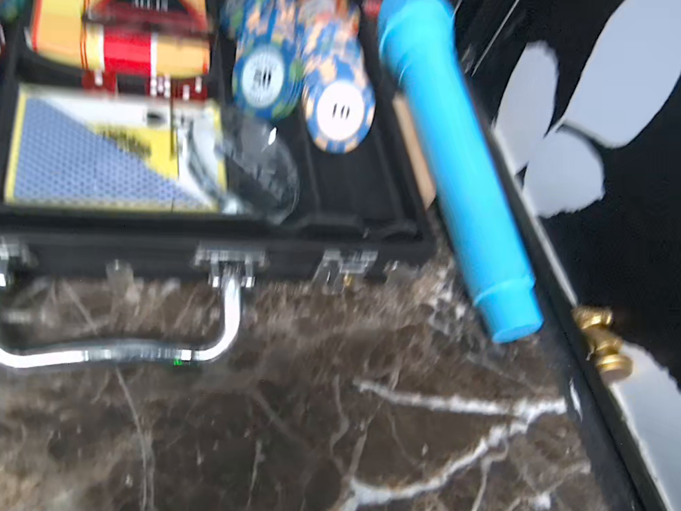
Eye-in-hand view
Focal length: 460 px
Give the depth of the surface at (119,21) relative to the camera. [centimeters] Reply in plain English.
From the lens, the surface at (119,21) is about 25.3 cm away.

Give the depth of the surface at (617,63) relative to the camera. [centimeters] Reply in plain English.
From the lens, the surface at (617,63) is about 33.5 cm away.

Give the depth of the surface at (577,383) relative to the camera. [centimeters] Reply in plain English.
From the lens, the surface at (577,383) is about 28.2 cm away.

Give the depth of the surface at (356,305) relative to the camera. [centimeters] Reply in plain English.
From the lens, the surface at (356,305) is about 24.7 cm away.

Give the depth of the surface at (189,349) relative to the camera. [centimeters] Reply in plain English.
From the lens, the surface at (189,349) is about 19.6 cm away.

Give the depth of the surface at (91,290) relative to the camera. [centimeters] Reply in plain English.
From the lens, the surface at (91,290) is about 20.3 cm away.

